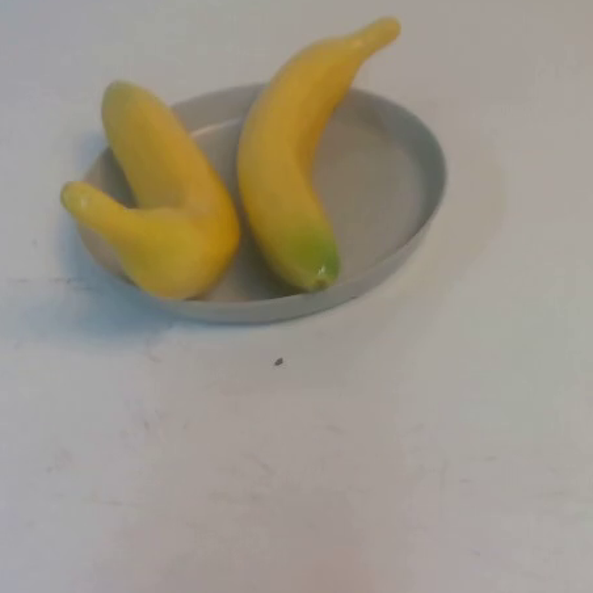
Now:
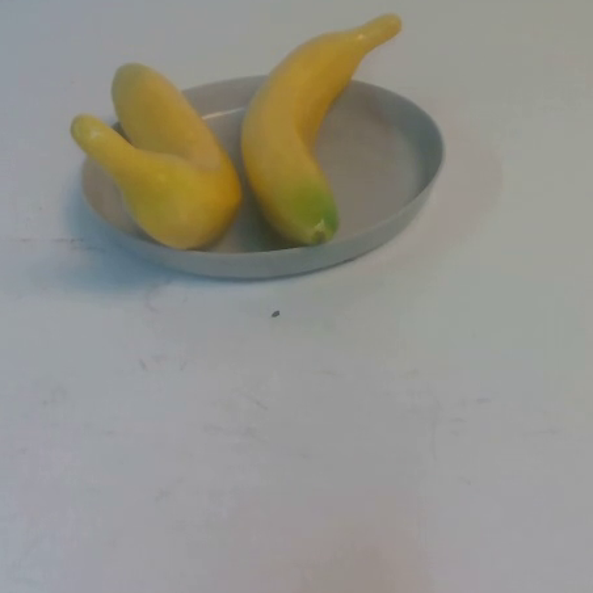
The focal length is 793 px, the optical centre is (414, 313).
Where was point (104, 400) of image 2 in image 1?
[108, 466]
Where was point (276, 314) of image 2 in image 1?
[279, 362]
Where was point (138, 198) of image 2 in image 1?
[133, 256]
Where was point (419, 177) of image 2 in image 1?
[422, 199]
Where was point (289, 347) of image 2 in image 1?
[293, 400]
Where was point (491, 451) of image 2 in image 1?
[500, 518]
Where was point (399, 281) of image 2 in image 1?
[404, 321]
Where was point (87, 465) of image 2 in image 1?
[93, 540]
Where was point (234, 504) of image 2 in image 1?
[242, 583]
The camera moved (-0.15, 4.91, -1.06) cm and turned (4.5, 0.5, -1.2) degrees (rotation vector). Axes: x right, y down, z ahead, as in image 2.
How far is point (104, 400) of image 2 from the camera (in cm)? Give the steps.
Match in image 1: (108, 466)
Lens distortion: small
With the camera's turn undone = (108, 466) rotated by (-4.5, -0.5, 1.2) degrees = (90, 526)
Shift in y = 526 − 400 = 126 px
Pixels from centre = 526 − 313 = 213 px
Depth = (focal length × move down − pixels from centre × move ahead) / shift = (793 × 4.91 − 213 × (-1.06)) / 126 = (3893.63 − (-225.78)) / 126 = 4119.41 / 126 = 32.7 cm
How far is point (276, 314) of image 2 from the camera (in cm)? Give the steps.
Match in image 1: (279, 362)
Lens distortion: small
With the camera's turn undone = (279, 362) rotated by (-4.5, -0.5, 1.2) degrees = (269, 422)
Shift in y = 422 − 314 = 108 px
Pixels from centre = 422 − 313 = 109 px
Depth = (focal length × move down − pixels from centre × move ahead) / shift = (793 × 4.91 − 109 × (-1.06)) / 108 = (3893.63 − (-115.54)) / 108 = 4009.17 / 108 = 37.1 cm
